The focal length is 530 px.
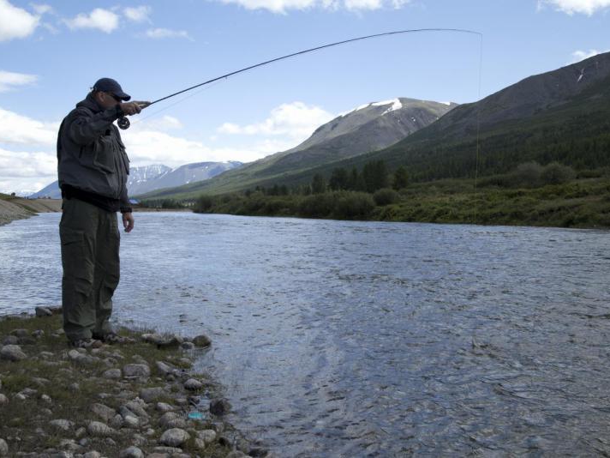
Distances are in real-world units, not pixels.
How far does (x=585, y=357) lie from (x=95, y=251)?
6581 mm

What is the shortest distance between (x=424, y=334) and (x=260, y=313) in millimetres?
3319

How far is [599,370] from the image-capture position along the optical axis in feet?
21.9

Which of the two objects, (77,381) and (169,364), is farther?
(169,364)

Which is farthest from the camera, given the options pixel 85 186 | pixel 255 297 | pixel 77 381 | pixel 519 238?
pixel 519 238

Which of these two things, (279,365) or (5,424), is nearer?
(5,424)

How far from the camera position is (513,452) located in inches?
179

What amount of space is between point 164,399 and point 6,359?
195cm

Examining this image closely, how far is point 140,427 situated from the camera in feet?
14.8

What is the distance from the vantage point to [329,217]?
74.0m

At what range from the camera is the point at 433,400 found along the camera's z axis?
5.76 m

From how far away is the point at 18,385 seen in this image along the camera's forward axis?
4935 mm

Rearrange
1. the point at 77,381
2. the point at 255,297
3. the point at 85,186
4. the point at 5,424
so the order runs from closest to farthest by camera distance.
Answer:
the point at 5,424, the point at 77,381, the point at 85,186, the point at 255,297

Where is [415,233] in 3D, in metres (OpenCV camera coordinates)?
(7.33, 0.32, 35.66)

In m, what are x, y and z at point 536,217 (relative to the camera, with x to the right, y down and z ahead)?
(19.00, -0.94, 44.03)

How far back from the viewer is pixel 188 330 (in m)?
9.01

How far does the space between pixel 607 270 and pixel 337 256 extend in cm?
963

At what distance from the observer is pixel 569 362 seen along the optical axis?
7.04m

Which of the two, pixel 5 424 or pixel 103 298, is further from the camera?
pixel 103 298

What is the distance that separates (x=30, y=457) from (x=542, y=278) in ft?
44.7

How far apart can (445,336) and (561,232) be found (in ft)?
94.5

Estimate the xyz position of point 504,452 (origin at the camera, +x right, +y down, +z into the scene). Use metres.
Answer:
(1.69, 1.90, 4.56)

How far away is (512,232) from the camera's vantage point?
112 ft
